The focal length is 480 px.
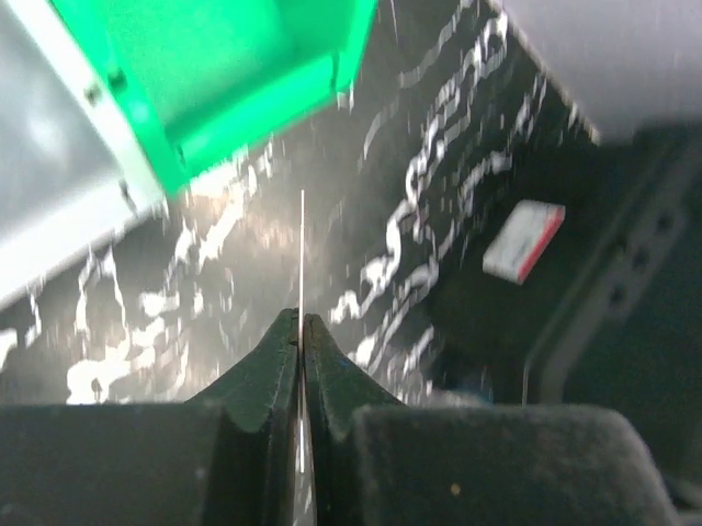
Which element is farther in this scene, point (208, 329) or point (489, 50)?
point (489, 50)

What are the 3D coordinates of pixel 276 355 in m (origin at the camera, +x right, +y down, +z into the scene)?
(-0.017, 0.021, 0.105)

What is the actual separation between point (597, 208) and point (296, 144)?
183mm

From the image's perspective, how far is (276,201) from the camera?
0.955 feet

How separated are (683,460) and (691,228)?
0.392 feet

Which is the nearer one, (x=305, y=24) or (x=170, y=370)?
(x=305, y=24)

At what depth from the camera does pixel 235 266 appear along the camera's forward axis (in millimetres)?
287

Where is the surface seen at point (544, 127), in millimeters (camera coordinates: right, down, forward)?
(151, -106, 387)

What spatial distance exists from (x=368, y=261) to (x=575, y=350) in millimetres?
138

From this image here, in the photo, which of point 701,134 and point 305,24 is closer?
point 305,24

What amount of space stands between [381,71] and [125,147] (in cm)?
18.1

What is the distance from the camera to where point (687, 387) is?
231mm

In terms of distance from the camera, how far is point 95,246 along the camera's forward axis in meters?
0.245

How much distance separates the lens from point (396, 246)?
13.57 inches

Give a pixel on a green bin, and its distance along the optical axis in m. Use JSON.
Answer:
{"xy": [213, 77], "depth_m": 0.250}

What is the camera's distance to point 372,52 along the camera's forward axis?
0.977 ft

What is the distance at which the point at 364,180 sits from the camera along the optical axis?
318 millimetres

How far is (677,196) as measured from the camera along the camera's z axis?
0.890ft
